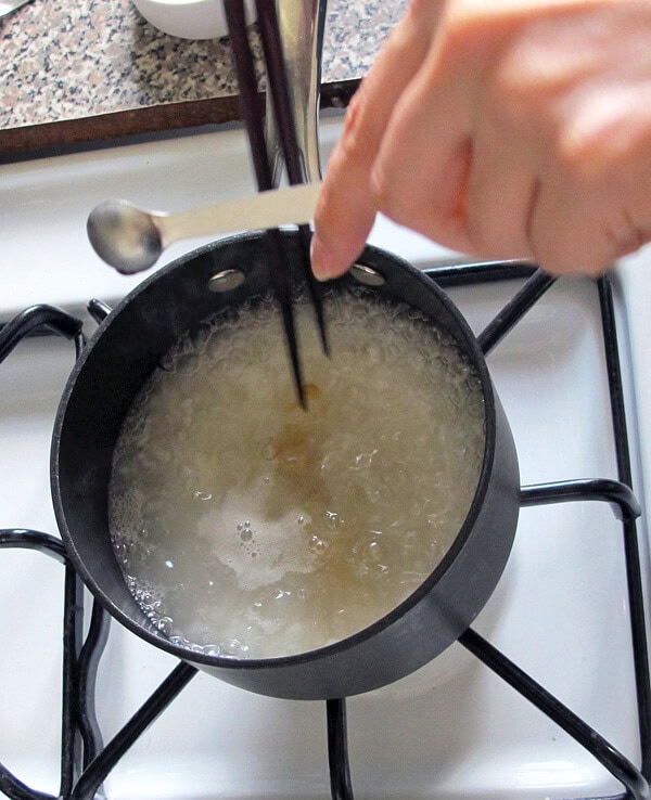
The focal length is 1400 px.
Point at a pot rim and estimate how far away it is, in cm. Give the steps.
Pixel: (396, 611)
Endpoints: (97, 598), (477, 342)
Apparent size = √((477 − 97)² + (598 − 342)²) = 458 px
Actual size ≈ 16.3 cm
Depth = focal length × actual size / apparent size = 1400 × 16.3 / 458 = 49.8 cm
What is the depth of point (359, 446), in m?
0.605
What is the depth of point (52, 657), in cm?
62.5
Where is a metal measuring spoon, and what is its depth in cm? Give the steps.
Pixel: (163, 229)
Endpoints: (91, 242), (315, 201)
Apparent size = √((315 − 91)² + (242 − 201)²) = 228 px
Actual size ≈ 7.8 cm
Depth = focal length × actual size / apparent size = 1400 × 7.8 / 228 = 47.9 cm
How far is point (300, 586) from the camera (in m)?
0.577
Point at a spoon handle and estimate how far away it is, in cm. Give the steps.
Pixel: (243, 215)
Endpoints: (158, 230), (317, 197)
Apparent size = √((317 − 158)² + (230 − 197)²) = 162 px
Actual size ≈ 5.3 cm
Depth = focal length × actual size / apparent size = 1400 × 5.3 / 162 = 45.8 cm
